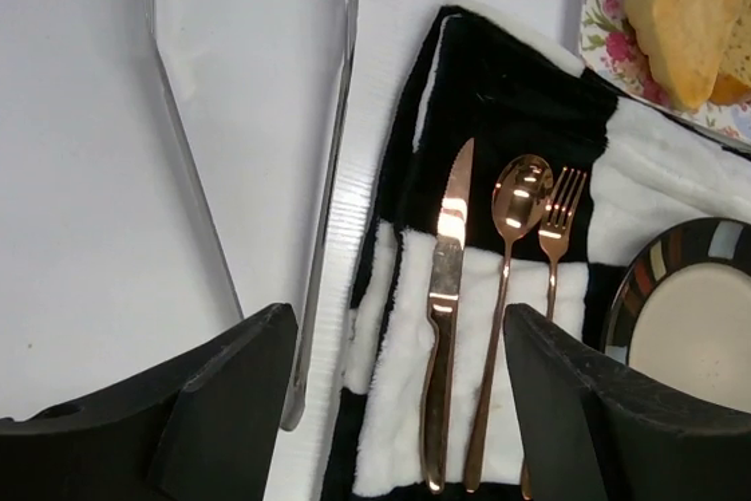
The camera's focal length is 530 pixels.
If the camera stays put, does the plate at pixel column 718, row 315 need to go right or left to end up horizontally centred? Left.
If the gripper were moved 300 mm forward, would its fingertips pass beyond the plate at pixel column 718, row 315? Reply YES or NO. YES.
